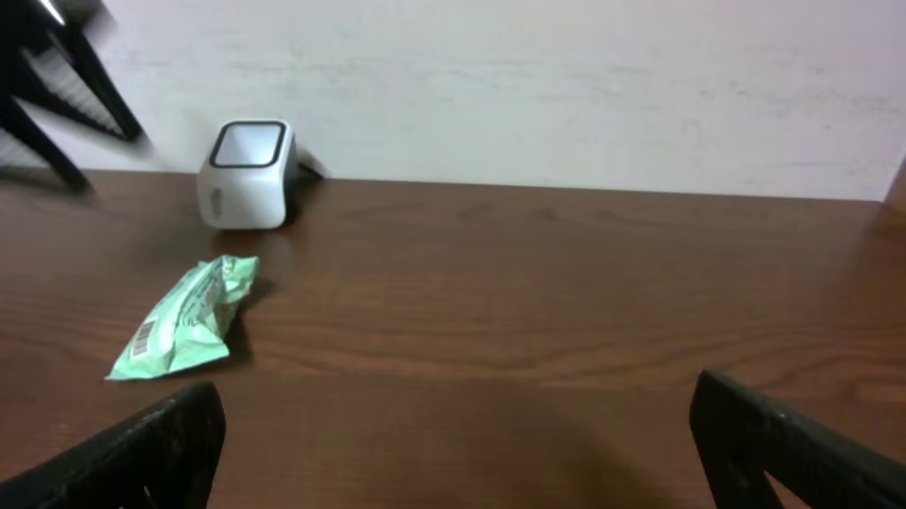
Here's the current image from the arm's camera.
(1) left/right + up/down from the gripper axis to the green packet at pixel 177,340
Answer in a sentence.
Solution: In the gripper's own frame, pointing the fingers straight at the green packet at pixel 177,340 calls for a shift of 17.8 cm to the left and 10.4 cm down.
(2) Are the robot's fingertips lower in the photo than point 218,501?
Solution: No.
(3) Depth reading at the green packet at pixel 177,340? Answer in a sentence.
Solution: Relative to the camera, the green packet at pixel 177,340 sits at a depth of 29.8 cm.
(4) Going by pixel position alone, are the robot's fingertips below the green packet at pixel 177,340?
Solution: Yes.
